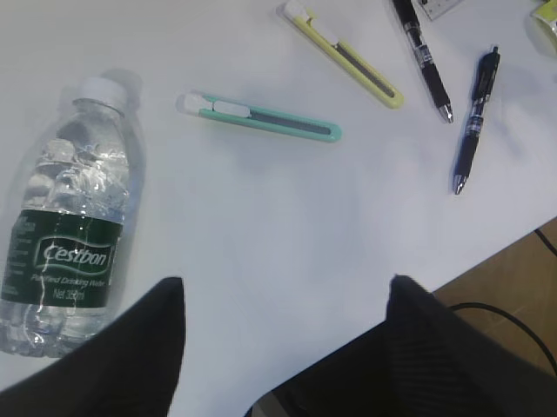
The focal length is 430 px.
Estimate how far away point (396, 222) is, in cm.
35.7
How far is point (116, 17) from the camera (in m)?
0.339
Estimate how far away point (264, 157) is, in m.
0.344
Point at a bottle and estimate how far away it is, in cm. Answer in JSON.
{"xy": [66, 230], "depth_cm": 25.5}
